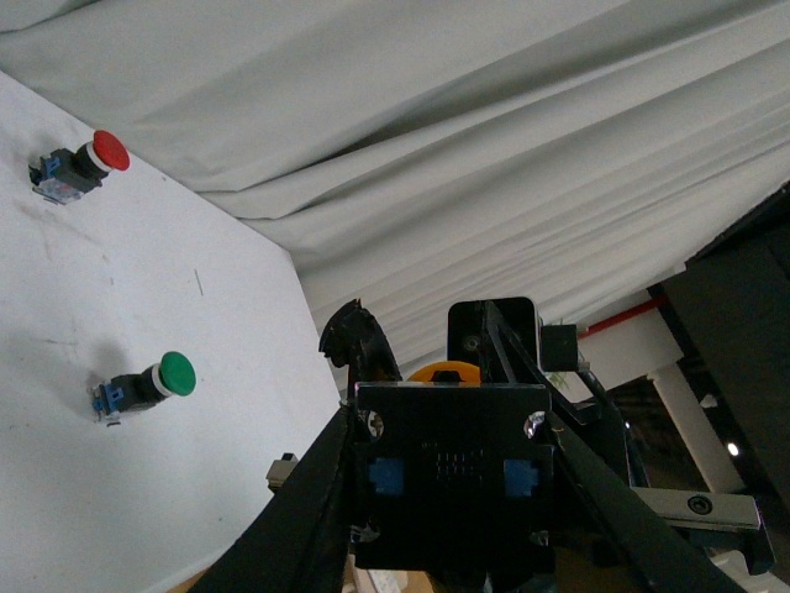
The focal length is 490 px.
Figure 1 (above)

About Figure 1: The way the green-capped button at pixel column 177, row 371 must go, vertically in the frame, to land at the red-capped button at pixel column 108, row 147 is up.
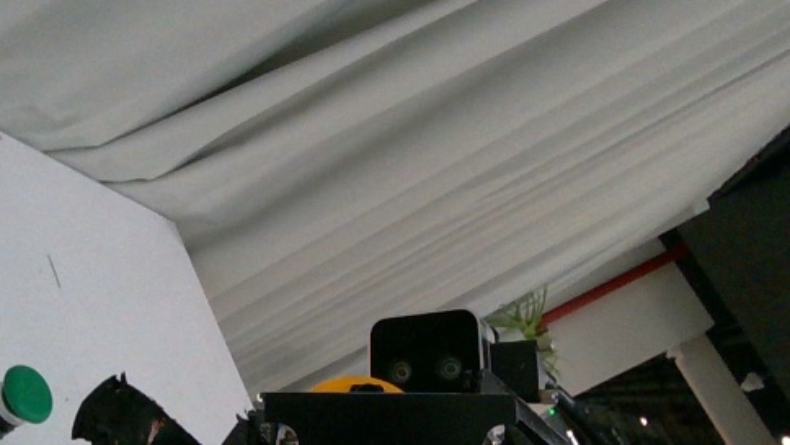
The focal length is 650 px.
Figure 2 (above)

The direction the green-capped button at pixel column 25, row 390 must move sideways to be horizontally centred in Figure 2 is right.
